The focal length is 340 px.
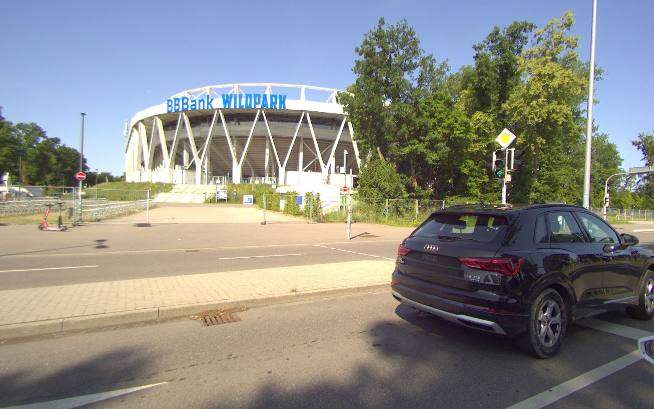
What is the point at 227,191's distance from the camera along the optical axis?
210 ft

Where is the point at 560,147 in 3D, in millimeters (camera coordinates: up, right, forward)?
(8518, 34361, 49870)

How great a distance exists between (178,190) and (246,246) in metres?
61.9

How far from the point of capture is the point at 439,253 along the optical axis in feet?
12.4

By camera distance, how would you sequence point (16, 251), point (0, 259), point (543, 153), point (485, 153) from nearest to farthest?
point (0, 259), point (16, 251), point (485, 153), point (543, 153)

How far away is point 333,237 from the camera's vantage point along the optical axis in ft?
54.4

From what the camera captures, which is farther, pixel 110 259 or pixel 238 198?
pixel 238 198

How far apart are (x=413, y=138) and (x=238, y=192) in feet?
139

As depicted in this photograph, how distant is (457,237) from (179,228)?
1680cm

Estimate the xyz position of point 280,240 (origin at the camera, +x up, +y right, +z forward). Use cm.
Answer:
(-145, -218, 1489)

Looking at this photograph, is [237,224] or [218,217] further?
[218,217]

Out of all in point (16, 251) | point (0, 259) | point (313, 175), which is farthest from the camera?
point (313, 175)

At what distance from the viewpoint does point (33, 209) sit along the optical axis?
2526 cm

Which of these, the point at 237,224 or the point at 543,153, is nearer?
the point at 237,224

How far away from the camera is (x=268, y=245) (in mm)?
13336

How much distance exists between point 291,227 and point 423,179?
997 inches

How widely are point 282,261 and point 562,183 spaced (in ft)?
172

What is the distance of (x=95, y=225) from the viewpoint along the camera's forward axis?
1736 centimetres

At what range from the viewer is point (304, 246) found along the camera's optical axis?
44.3 ft

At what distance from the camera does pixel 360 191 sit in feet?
105

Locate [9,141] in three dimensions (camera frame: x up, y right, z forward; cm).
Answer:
(1074, -5465, 5727)

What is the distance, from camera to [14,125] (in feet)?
191

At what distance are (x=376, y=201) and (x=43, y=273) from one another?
25915mm
